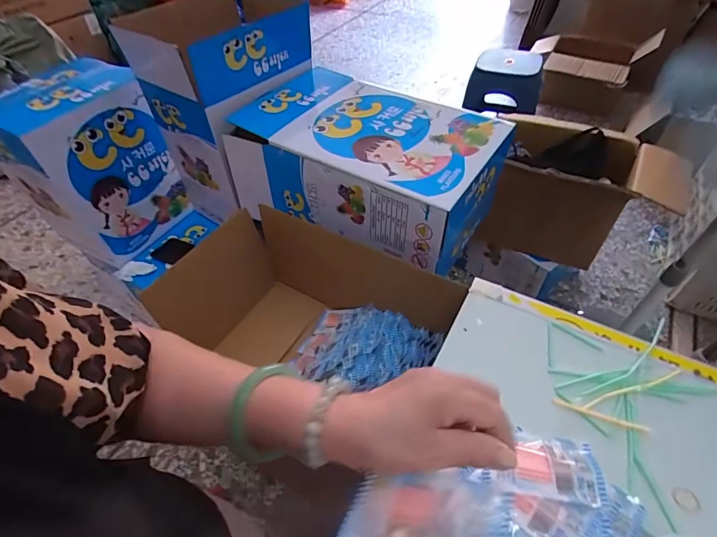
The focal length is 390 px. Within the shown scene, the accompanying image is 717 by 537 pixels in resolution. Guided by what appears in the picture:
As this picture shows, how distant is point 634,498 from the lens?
14.42 inches

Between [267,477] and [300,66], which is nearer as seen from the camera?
[300,66]

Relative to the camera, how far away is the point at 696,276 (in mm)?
1167

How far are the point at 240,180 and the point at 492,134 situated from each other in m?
0.526

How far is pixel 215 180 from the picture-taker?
2.964ft

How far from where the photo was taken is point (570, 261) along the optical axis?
110.7 cm

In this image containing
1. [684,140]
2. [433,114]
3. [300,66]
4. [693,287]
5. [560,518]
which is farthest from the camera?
[684,140]

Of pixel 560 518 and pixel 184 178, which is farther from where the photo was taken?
pixel 184 178

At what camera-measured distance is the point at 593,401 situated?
1.396 feet

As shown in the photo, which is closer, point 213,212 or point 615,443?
point 615,443

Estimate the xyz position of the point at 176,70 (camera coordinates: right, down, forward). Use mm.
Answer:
(-332, -362, 710)

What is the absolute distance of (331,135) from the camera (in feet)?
2.404

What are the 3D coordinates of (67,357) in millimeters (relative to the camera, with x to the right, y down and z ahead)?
(-187, 57, 249)

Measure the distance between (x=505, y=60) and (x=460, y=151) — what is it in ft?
4.013

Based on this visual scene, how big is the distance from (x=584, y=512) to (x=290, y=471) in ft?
2.597

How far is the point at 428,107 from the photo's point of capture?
30.69 inches

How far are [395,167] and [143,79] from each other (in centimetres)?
57.5

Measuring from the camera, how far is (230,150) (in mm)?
792

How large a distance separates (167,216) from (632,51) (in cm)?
216.3

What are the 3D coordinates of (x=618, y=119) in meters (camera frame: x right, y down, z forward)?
(1.414, -0.810, 2.119)

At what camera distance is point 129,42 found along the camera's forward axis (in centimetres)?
74.0

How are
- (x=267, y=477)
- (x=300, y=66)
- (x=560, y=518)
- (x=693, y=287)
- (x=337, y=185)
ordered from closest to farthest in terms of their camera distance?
1. (x=560, y=518)
2. (x=337, y=185)
3. (x=300, y=66)
4. (x=267, y=477)
5. (x=693, y=287)

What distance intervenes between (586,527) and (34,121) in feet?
3.511
